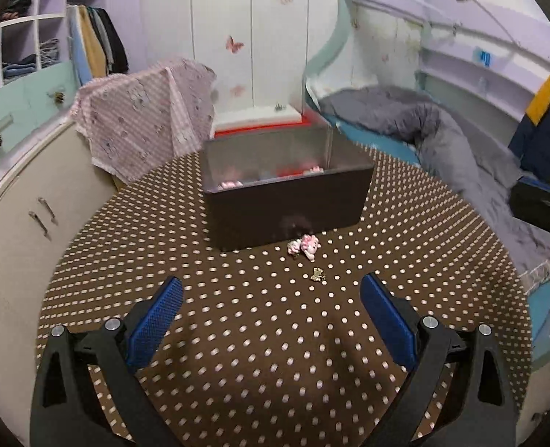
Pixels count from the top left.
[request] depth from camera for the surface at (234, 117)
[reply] About 1337 mm.
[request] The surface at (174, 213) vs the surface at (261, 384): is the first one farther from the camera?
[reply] Yes.
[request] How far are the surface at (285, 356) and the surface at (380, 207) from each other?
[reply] About 186 mm.
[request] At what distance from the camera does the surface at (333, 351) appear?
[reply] About 135 mm.
